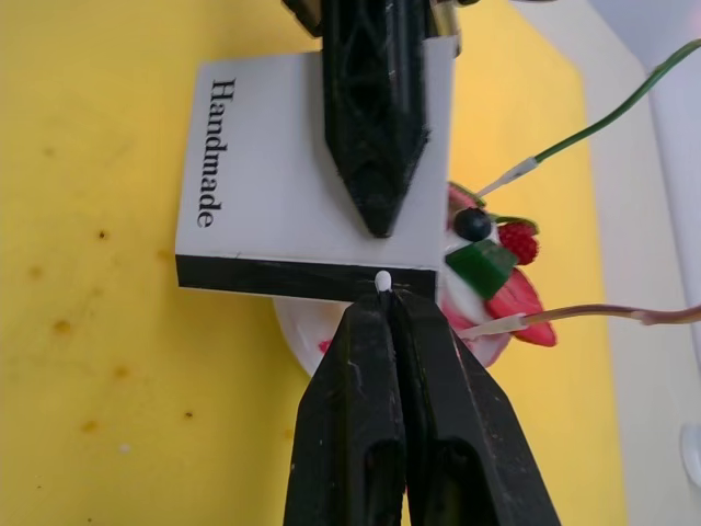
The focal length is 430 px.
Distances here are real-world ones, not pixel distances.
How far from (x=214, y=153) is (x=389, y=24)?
68 millimetres

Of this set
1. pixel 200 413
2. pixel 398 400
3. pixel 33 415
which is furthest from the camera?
pixel 200 413

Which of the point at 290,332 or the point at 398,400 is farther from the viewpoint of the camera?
the point at 290,332

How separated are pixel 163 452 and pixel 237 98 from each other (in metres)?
0.14

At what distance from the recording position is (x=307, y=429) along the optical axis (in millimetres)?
63

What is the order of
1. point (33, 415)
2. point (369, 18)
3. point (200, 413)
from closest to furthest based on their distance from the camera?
1. point (369, 18)
2. point (33, 415)
3. point (200, 413)

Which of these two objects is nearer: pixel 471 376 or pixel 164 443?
pixel 471 376

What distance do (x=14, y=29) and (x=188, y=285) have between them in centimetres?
13.0

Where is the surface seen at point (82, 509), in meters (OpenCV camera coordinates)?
(-0.095, 0.087, 0.148)

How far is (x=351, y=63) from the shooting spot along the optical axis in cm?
11.8

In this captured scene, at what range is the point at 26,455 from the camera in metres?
0.14

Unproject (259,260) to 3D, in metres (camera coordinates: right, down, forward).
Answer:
(-0.030, 0.001, 0.135)

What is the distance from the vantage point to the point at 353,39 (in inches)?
4.59

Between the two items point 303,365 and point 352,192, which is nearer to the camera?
point 352,192

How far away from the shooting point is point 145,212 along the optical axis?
0.18 m

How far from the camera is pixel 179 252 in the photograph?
0.14 m

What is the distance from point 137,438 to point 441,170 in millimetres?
148

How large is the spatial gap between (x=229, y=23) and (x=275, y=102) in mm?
128

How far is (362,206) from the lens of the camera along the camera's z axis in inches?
4.83

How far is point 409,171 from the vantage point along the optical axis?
0.12 m

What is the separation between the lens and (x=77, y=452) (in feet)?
0.49

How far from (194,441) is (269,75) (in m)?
0.14

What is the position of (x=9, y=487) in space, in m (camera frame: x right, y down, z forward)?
(-0.112, 0.074, 0.138)
